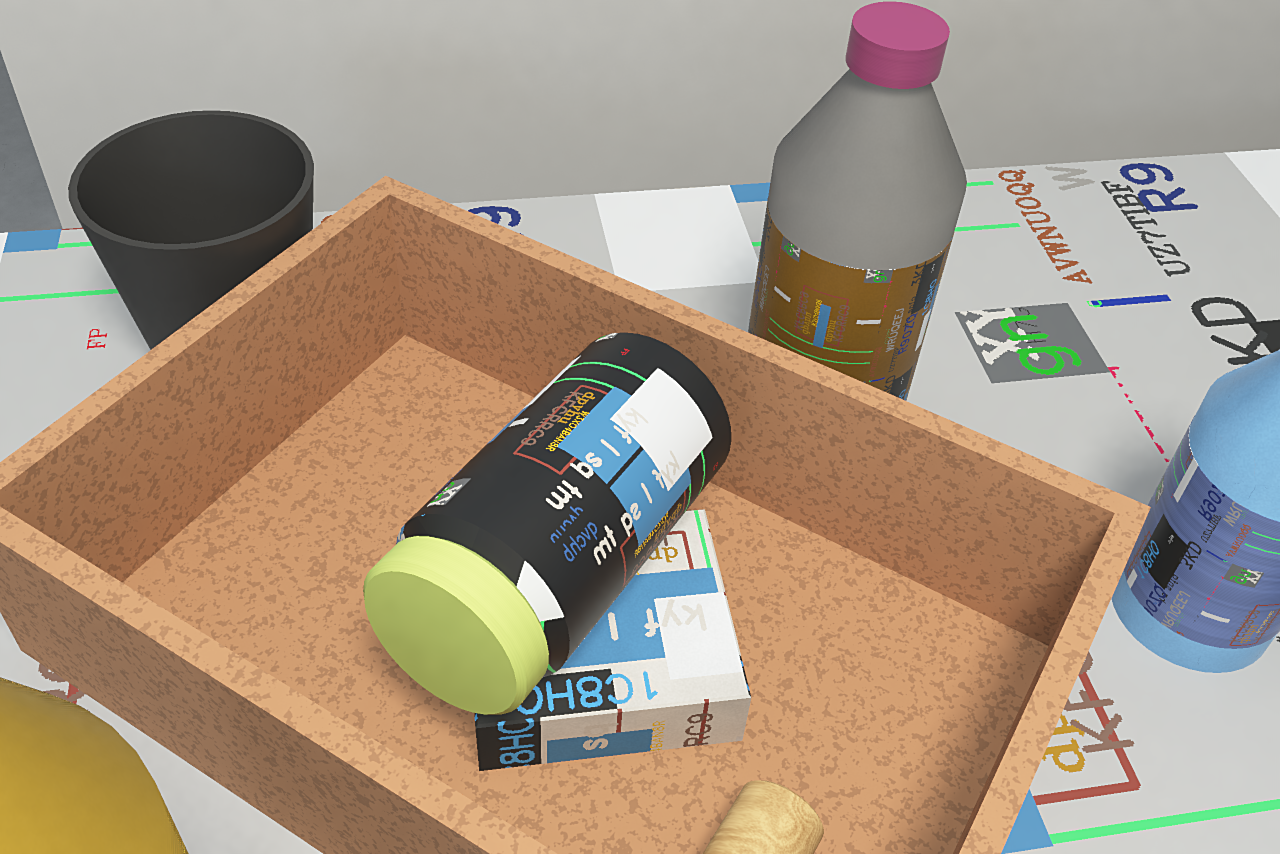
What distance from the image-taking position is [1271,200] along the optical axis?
2.090ft

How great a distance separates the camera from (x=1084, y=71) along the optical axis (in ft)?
2.502

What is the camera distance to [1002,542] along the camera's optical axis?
42.1 centimetres

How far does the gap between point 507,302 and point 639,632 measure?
5.80 inches

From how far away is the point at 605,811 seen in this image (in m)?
0.389

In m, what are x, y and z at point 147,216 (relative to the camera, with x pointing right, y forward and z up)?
(-0.195, 0.500, 0.083)

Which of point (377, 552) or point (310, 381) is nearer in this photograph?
point (377, 552)

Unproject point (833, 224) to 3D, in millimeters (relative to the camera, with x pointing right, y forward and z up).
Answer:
(63, 409, 65)

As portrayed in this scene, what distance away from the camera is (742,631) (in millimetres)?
437

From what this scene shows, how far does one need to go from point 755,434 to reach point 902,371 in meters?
0.060

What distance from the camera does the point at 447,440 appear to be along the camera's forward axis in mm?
492

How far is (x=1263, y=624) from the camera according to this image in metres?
0.418

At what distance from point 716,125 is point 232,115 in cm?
32.9

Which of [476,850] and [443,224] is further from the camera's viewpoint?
[443,224]

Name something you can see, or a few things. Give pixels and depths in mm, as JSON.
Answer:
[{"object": "jar", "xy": [548, 523], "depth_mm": 356}]

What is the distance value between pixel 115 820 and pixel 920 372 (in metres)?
0.416

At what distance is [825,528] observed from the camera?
18.29 inches
